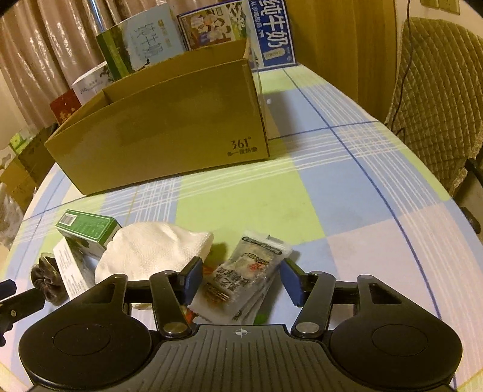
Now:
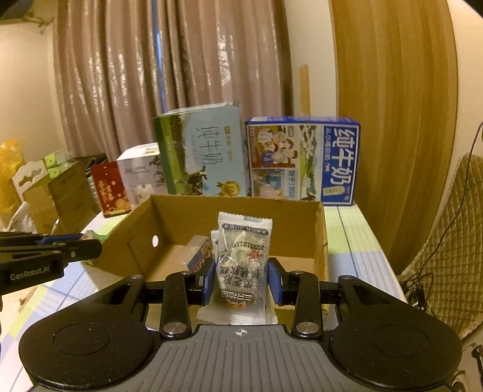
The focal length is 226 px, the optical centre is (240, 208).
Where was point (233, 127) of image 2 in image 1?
[165, 19]
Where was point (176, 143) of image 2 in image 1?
[119, 49]
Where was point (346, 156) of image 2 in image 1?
[276, 21]
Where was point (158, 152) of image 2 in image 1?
[105, 63]
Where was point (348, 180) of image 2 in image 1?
[285, 41]
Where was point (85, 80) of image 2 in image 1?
[30, 59]
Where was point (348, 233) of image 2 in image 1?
[294, 79]
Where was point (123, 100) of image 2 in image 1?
[70, 60]
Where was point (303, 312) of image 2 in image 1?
on the gripper
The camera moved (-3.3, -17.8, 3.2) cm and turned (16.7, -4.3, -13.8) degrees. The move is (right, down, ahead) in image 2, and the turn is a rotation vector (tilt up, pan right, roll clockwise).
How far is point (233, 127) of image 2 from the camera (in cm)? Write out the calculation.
Match in image 1: (165, 19)
Lens distortion: too large to triangulate
Estimated depth ≈ 47.9 cm
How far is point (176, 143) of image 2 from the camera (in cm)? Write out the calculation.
Match in image 1: (119, 49)
Lens distortion: too large to triangulate
Estimated depth ≈ 50.4 cm
